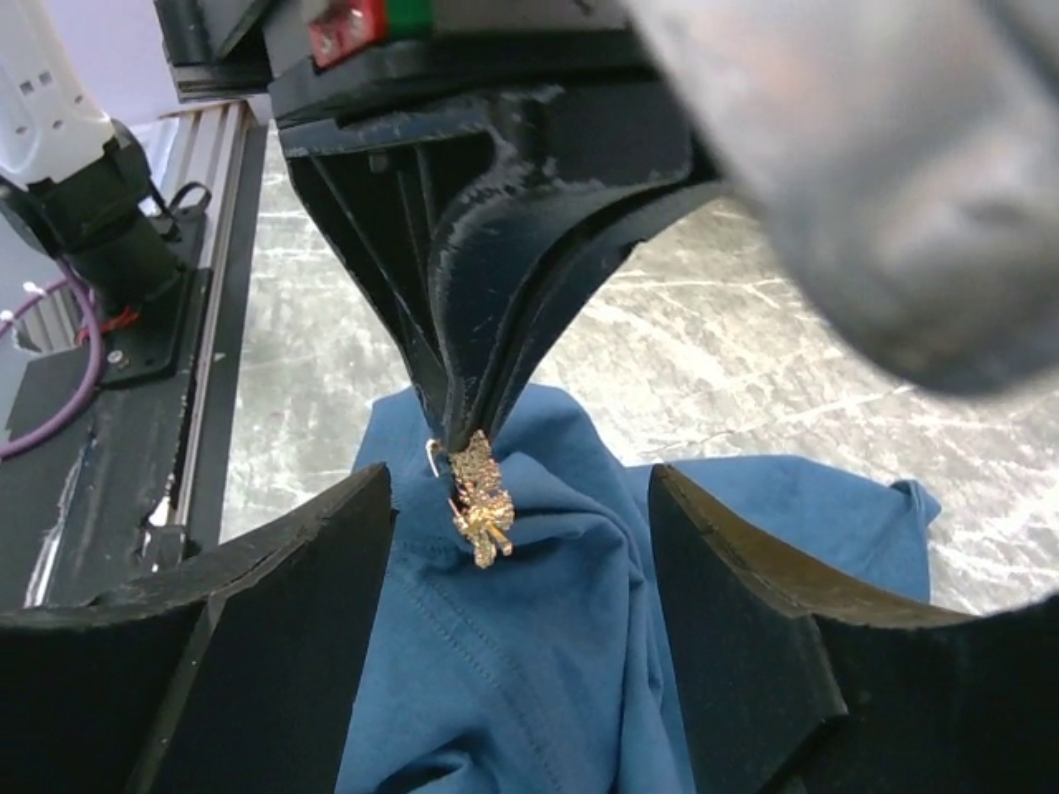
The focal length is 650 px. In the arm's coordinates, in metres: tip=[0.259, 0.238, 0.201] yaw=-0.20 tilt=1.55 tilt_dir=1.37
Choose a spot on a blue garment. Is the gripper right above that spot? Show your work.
Blue garment: pixel (520, 677)
Going straight down, the gripper lands at: (518, 473)
Error right in the picture ≈ -0.009 m
Error up in the picture ≈ -0.024 m
Picture right, in the arm's axes = (cos(yaw), sin(yaw)) = (cos(-0.20), sin(-0.20)) = (0.980, -0.199)
Picture up, in the arm's axes = (-sin(yaw), cos(yaw)) = (0.199, 0.980)
Move = error right · picture right + error up · picture up = -0.009 · (0.980, -0.199) + (-0.024) · (0.199, 0.980) = (-0.014, -0.022) m
Target = tip + move = (0.259, 0.238) + (-0.014, -0.022) = (0.245, 0.216) m
Distance to move = √((-0.014)² + (-0.022)²) = 0.026 m
Lined up (within 0.02 m)? 0.026 ≥ 0.02, so no
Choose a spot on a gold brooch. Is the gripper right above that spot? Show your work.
Gold brooch: pixel (483, 508)
Going straight down, the gripper lands at: (518, 473)
Error right in the picture ≈ -0.011 m
Error up in the picture ≈ 0.000 m
Picture right, in the arm's axes = (cos(yaw), sin(yaw)) = (cos(-0.20), sin(-0.20)) = (0.980, -0.199)
Picture up, in the arm's axes = (-sin(yaw), cos(yaw)) = (0.199, 0.980)
Move = error right · picture right + error up · picture up = -0.011 · (0.980, -0.199) + 0.000 · (0.199, 0.980) = (-0.011, 0.002) m
Target = tip + move = (0.259, 0.238) + (-0.011, 0.002) = (0.248, 0.240) m
Distance to move = √((-0.011)² + 0.002²) = 0.011 m
Lined up (within 0.02 m)? 0.011 < 0.02, so yes
